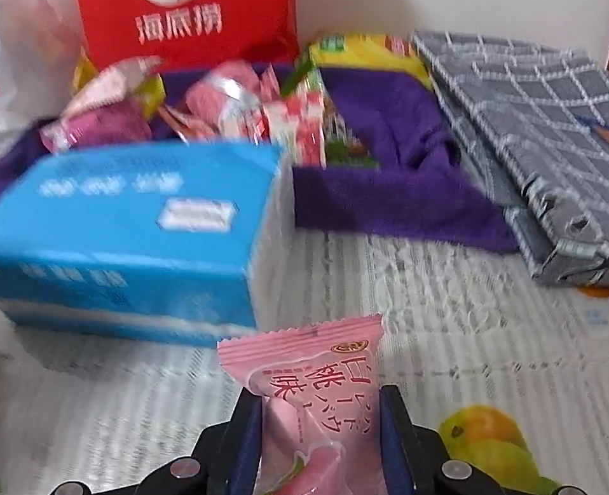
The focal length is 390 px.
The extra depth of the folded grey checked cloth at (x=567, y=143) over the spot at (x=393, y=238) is two inches.
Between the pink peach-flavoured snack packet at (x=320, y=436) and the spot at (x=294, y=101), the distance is eight inches.
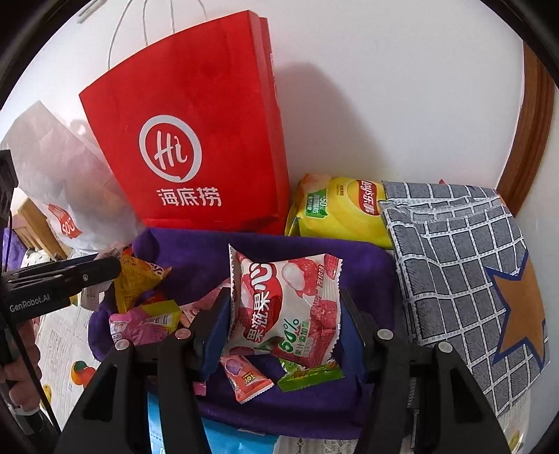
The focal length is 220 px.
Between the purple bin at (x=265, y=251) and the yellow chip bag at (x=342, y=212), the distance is four inches.
